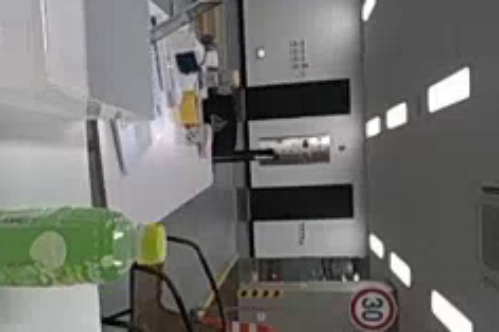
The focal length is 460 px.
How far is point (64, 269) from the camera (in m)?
0.342
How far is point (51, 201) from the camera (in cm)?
49.5
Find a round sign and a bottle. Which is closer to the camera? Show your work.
Round sign: at (373, 309), depth ≈ 454.2 cm
Bottle: at (66, 246), depth ≈ 34.0 cm
Depths: 34.0 < 454.2
Answer: bottle
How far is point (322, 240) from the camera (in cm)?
1034.7
